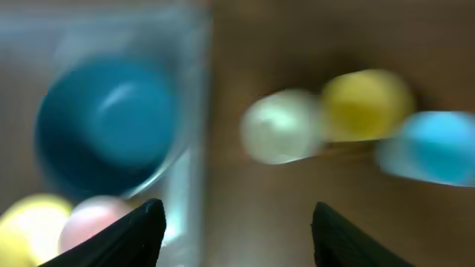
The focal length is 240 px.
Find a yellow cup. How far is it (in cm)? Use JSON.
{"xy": [367, 104], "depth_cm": 27.0}
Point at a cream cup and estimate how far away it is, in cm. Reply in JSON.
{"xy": [281, 126], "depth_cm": 27.6}
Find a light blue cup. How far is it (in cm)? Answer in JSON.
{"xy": [438, 144], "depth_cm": 25.3}
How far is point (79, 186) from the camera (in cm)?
28.7
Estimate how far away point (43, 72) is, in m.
0.407
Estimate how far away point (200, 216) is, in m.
0.335
